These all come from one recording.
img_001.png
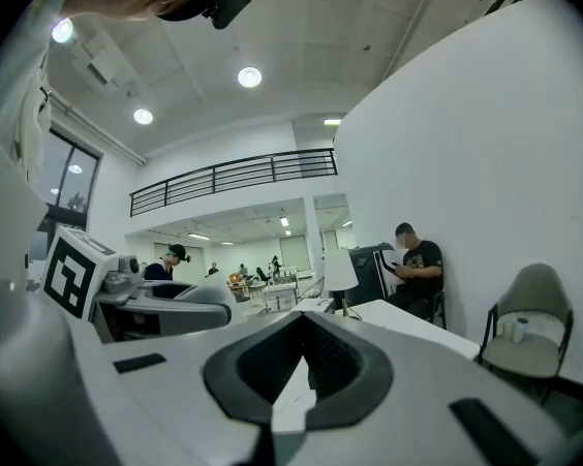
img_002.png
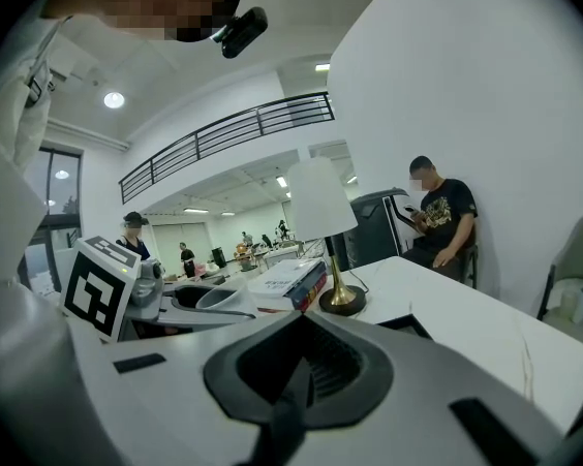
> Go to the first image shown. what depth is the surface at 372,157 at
2.05 meters.
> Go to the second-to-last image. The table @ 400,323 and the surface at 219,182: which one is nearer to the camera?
The table @ 400,323.
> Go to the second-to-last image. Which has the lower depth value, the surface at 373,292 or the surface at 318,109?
The surface at 373,292.
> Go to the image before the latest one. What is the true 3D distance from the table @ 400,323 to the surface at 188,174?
5.10 meters.
